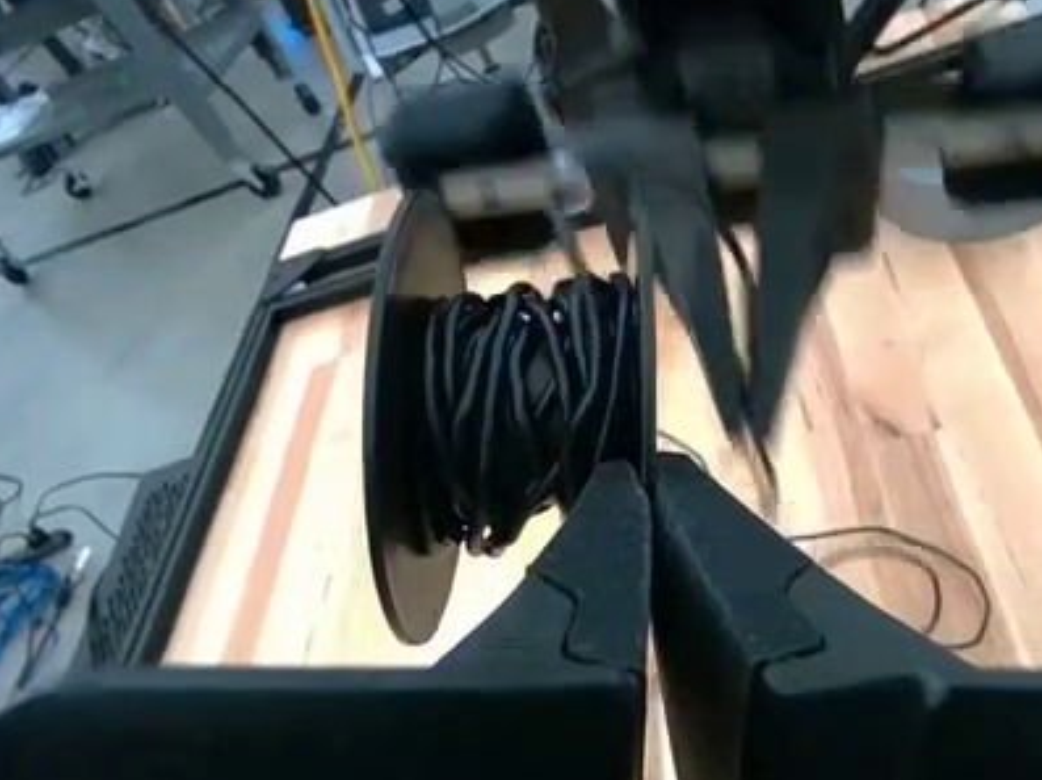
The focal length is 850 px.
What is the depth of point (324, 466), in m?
0.671
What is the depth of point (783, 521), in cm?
48.8
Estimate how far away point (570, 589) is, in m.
0.070
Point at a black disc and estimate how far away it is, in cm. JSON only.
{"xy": [421, 269], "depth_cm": 14.0}
